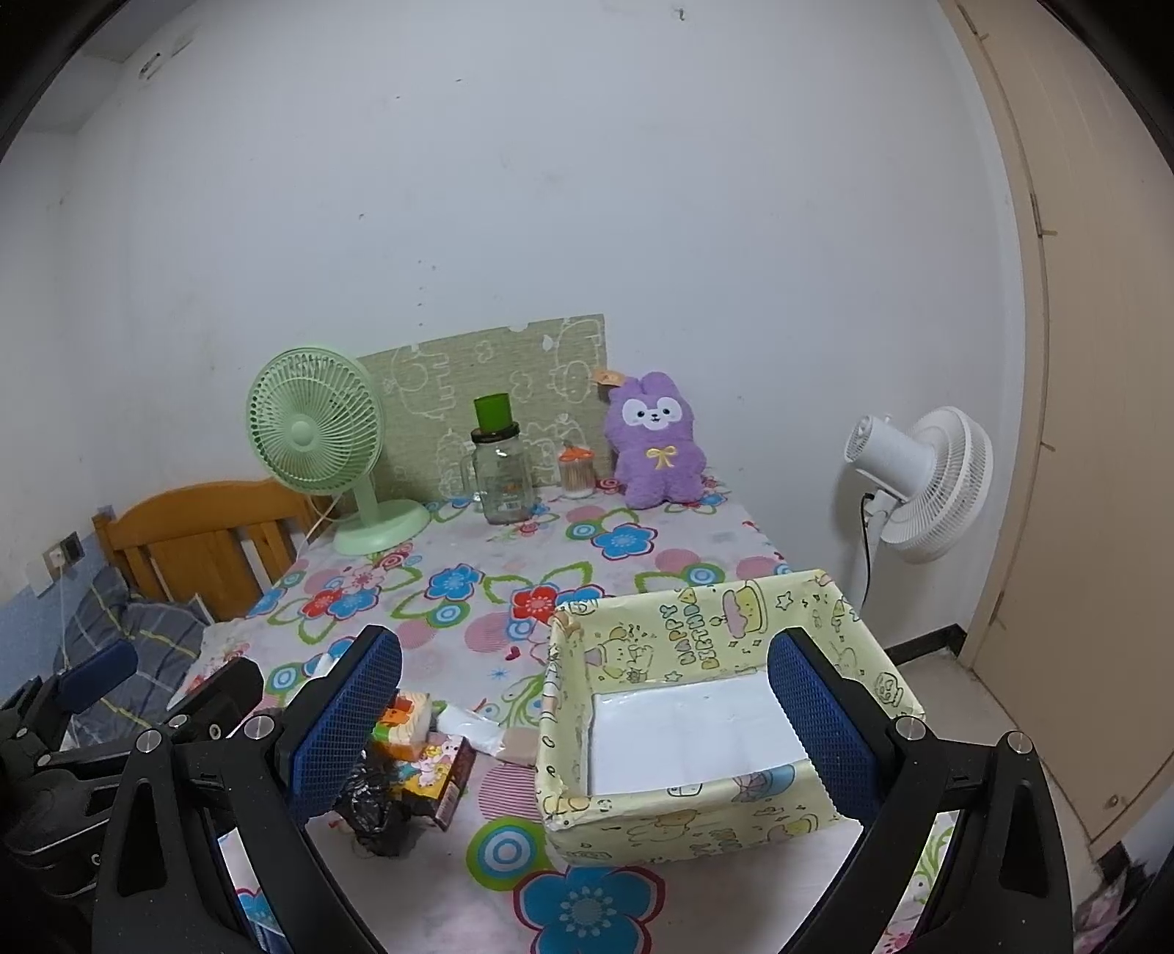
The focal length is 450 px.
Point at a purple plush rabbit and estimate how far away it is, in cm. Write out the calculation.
Pixel: (650, 419)
Endpoints: (615, 450), (692, 432)
Apparent size = √((692 - 615)² + (450 - 432)²) = 79 px
Real size ≈ 11.8 cm
Depth = focal length × real size / apparent size = 450 × 11.8 / 79 = 67.2 cm
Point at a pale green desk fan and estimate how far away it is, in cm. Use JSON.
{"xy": [315, 412], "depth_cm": 50.0}
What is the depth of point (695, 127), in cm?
55.0
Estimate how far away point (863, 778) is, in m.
0.058
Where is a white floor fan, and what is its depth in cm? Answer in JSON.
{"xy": [931, 475], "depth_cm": 58.4}
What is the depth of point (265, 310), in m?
0.634
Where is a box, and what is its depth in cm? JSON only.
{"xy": [670, 643], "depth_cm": 30.1}
